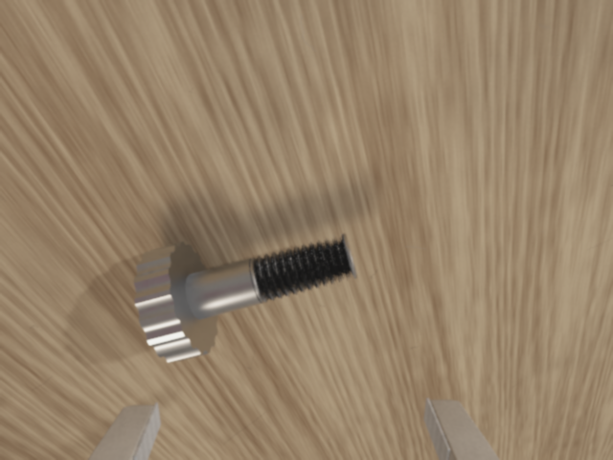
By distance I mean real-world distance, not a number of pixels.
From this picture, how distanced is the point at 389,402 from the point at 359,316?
0.245 ft

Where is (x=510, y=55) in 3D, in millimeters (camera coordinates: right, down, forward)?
(58, -50, 127)

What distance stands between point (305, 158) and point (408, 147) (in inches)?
1.32

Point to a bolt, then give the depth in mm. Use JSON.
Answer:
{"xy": [222, 289], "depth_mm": 139}

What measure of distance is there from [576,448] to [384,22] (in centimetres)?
31.3

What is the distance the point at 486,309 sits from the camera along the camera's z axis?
196mm

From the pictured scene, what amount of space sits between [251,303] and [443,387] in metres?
0.142

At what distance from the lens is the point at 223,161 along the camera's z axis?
0.139 metres

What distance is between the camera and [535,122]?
0.462 feet

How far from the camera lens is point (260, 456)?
0.262m

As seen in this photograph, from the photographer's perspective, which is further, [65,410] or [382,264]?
[65,410]

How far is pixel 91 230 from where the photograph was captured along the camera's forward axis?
0.495ft

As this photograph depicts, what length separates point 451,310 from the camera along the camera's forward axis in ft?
0.640

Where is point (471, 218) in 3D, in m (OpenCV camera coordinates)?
(0.061, -0.004, 0.163)

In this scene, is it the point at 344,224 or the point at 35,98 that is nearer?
the point at 35,98

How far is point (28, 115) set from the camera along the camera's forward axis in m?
0.125

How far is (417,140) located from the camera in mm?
141

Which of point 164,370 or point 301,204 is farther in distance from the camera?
point 164,370
